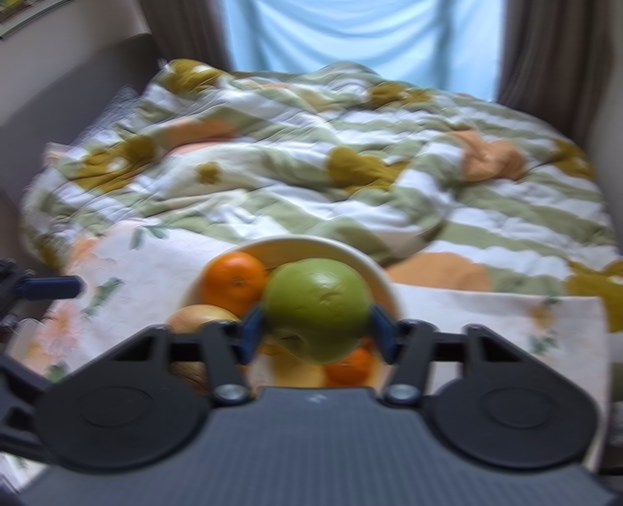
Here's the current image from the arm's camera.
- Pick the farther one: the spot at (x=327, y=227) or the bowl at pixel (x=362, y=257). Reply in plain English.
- The spot at (x=327, y=227) lies farther out.
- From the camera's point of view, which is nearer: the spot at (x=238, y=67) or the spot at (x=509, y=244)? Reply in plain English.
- The spot at (x=509, y=244) is closest.
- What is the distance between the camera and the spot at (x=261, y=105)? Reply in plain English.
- The camera is 76.9 cm from the spot at (x=261, y=105).
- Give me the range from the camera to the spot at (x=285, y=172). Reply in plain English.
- The camera is 64.8 cm from the spot at (x=285, y=172).
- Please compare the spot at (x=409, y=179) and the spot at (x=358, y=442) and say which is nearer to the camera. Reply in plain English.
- The nearer one is the spot at (x=358, y=442).
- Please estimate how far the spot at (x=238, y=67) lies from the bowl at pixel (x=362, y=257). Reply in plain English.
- About 148.4 cm.
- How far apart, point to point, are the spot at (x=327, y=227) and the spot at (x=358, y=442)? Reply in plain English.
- Roughly 44.0 cm in a straight line.
